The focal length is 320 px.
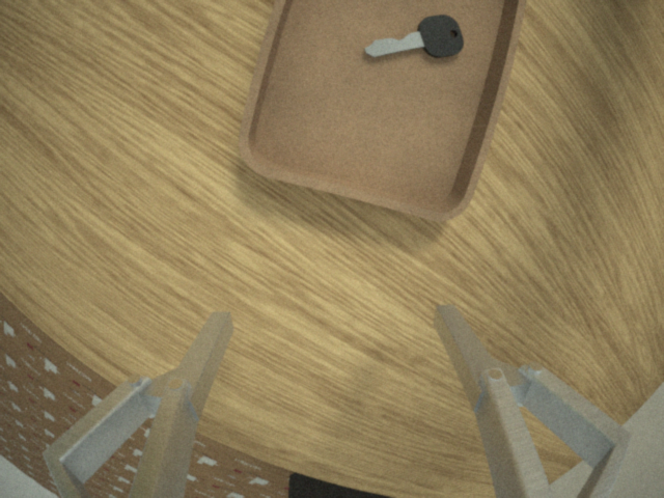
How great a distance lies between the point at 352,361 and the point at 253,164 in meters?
0.134

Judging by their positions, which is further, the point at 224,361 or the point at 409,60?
the point at 224,361

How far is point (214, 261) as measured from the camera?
0.166 meters

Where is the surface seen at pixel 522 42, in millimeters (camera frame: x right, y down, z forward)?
(101, -110, 125)

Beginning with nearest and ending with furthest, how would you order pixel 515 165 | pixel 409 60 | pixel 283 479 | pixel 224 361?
pixel 409 60
pixel 515 165
pixel 224 361
pixel 283 479

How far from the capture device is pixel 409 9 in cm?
11.8

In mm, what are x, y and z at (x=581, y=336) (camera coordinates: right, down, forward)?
(207, 73, 204)

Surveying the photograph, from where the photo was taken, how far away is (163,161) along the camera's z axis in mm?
144

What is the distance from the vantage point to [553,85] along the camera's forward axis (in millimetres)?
133

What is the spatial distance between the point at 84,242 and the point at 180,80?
4.49 inches

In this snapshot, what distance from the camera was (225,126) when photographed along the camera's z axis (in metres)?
0.139

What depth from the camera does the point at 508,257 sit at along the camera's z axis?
17.2 centimetres

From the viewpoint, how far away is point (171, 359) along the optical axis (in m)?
0.192

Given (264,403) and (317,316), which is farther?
(264,403)

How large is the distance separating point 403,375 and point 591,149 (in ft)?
0.634

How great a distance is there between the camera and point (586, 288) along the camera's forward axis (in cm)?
18.6

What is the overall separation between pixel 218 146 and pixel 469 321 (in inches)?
6.95
